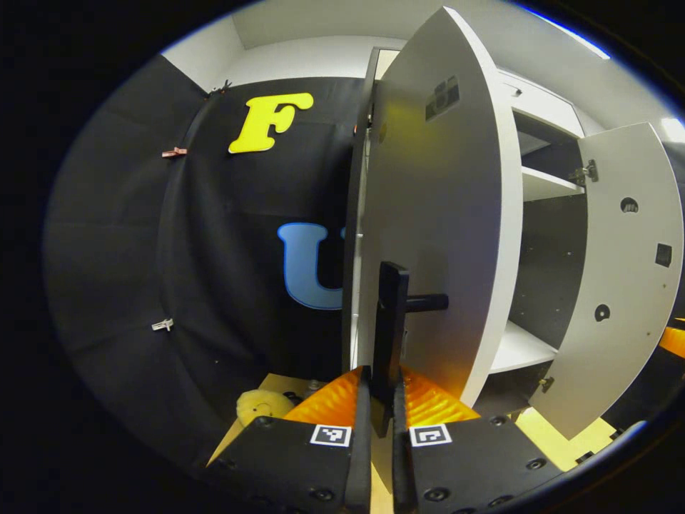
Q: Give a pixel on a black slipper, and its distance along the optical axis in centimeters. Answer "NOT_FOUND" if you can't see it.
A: NOT_FOUND
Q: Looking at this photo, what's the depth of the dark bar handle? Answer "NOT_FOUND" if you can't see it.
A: 10.3 cm
